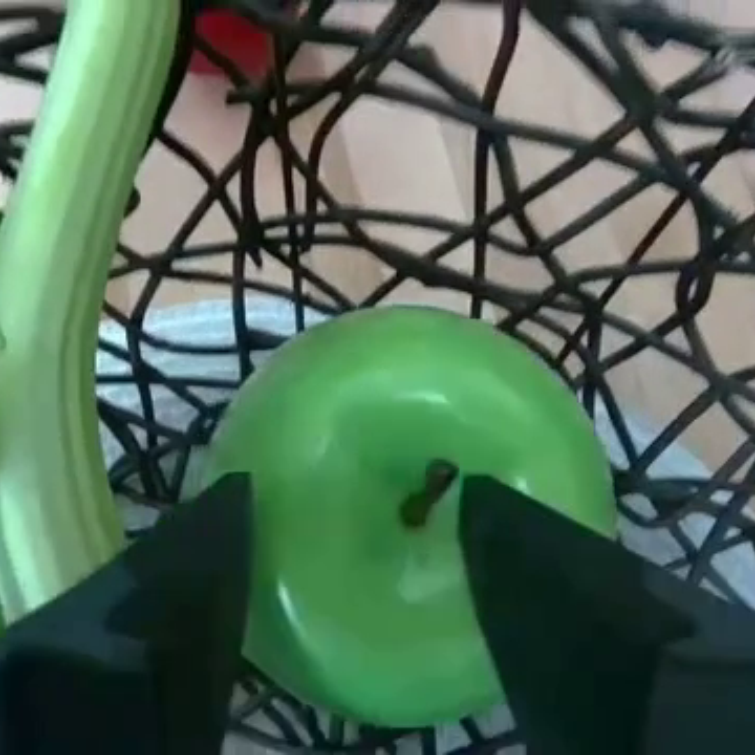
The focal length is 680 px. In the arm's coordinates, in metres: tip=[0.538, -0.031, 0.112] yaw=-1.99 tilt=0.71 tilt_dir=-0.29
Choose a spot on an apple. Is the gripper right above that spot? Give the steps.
Apple: pixel (397, 523)
Spot straight below the gripper: (360, 505)
Offset right in the picture ≈ 0.006 m
Offset up in the picture ≈ -0.003 m
Picture right, in the arm's axes = (cos(yaw), sin(yaw)) = (cos(-1.99), sin(-1.99)) = (-0.407, -0.913)
Picture up, in the arm's axes = (-sin(yaw), cos(yaw)) = (0.913, -0.407)
Move = offset right * picture right + offset up * picture up = 0.006 * (-0.407, -0.913) + (-0.003) * (0.913, -0.407) = (-0.005, -0.004) m
Goal = tip + move = (0.538, -0.031) + (-0.005, -0.004) = (0.533, -0.035) m
Length of the move = sqrt((-0.005)^2 + (-0.004)^2) = 0.006 m
Lined up (within 0.02 m)? 0.006 < 0.02, so yes
